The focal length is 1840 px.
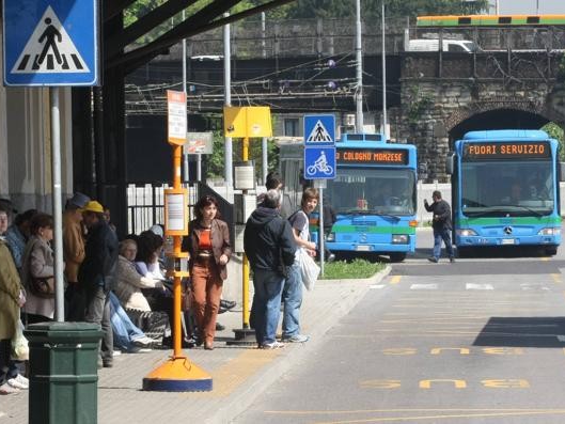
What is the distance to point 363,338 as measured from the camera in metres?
20.5

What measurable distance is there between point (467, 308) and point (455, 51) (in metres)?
53.2

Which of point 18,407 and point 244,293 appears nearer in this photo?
point 18,407

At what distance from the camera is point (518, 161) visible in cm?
4147

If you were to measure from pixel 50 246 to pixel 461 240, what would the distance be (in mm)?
27712

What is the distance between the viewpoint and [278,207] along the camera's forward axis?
18.6 m

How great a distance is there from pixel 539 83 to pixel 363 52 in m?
7.46

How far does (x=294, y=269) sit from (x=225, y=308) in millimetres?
1605

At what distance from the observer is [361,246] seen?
132ft

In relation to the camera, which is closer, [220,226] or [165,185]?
[220,226]

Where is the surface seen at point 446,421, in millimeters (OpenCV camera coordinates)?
(1112, 1417, 12493)

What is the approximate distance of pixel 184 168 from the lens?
4977cm

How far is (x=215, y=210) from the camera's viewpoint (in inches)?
712

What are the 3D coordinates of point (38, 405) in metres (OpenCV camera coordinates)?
(-1.34, 1.07, 10.08)

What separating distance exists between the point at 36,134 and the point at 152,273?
163 inches

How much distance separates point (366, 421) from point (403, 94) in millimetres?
65765

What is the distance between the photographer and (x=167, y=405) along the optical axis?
13015mm

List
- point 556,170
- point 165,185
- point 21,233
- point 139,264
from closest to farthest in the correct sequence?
point 21,233, point 139,264, point 165,185, point 556,170

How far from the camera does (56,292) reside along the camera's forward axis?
9573 millimetres

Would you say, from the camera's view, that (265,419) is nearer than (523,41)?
Yes

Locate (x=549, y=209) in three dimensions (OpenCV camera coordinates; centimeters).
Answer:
(599, -5, 4154)

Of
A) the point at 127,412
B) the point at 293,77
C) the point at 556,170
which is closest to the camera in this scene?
the point at 127,412

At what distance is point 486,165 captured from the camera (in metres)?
41.5
